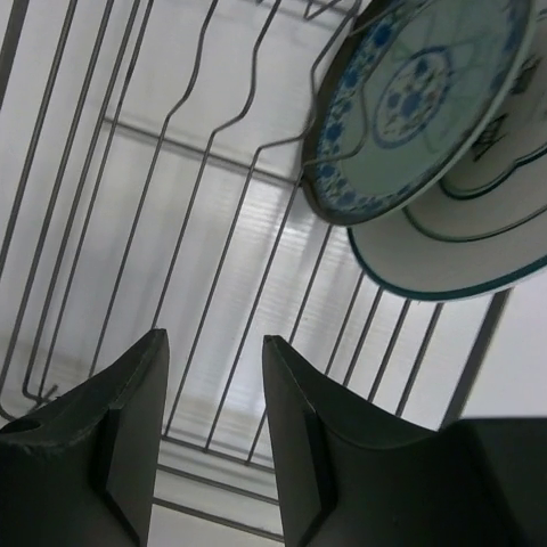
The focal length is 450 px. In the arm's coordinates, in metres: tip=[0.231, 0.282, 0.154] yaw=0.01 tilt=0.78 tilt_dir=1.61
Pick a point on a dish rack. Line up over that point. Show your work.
Dish rack: pixel (135, 204)
Where the gripper would land: (221, 293)
Offset right in the image ≈ -0.058 m
Offset up in the image ≈ 0.061 m
Image right, in the arm's axes = (cos(yaw), sin(yaw)) = (cos(0.01), sin(0.01)) = (1.000, 0.010)
Image up, in the arm's axes = (-sin(yaw), cos(yaw)) = (-0.010, 1.000)
Move = offset right · image right + offset up · image up = -0.058 · (1.000, 0.010) + 0.061 · (-0.010, 1.000) = (-0.059, 0.060) m
Goal = tip + move = (0.231, 0.282) + (-0.059, 0.060) = (0.172, 0.342) m
Length of the move = √((-0.059)² + 0.060²) = 0.084 m
Lined up before the move (within 0.02 m)? 0.084 ≥ 0.02, so no
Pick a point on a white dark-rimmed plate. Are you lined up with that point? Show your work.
White dark-rimmed plate: pixel (497, 221)
Where the gripper would land: (221, 293)
Offset right in the image ≈ 0.120 m
Offset up in the image ≈ 0.042 m
Image right, in the arm's axes = (cos(yaw), sin(yaw)) = (cos(0.01), sin(0.01)) = (1.000, 0.010)
Image up, in the arm's axes = (-sin(yaw), cos(yaw)) = (-0.010, 1.000)
Move = offset right · image right + offset up · image up = 0.120 · (1.000, 0.010) + 0.042 · (-0.010, 1.000) = (0.120, 0.043) m
Goal = tip + move = (0.231, 0.282) + (0.120, 0.043) = (0.351, 0.325) m
Length of the move = √(0.120² + 0.043²) = 0.127 m
Lined up (within 0.02 m)? 0.127 ≥ 0.02, so no
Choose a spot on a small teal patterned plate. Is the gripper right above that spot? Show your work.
Small teal patterned plate: pixel (429, 74)
Where the gripper would land: (221, 293)
Offset right in the image ≈ 0.105 m
Offset up in the image ≈ 0.117 m
Image right, in the arm's axes = (cos(yaw), sin(yaw)) = (cos(0.01), sin(0.01)) = (1.000, 0.010)
Image up, in the arm's axes = (-sin(yaw), cos(yaw)) = (-0.010, 1.000)
Move = offset right · image right + offset up · image up = 0.105 · (1.000, 0.010) + 0.117 · (-0.010, 1.000) = (0.104, 0.118) m
Goal = tip + move = (0.231, 0.282) + (0.104, 0.118) = (0.335, 0.400) m
Length of the move = √(0.104² + 0.118²) = 0.157 m
Lined up (within 0.02 m)? 0.157 ≥ 0.02, so no
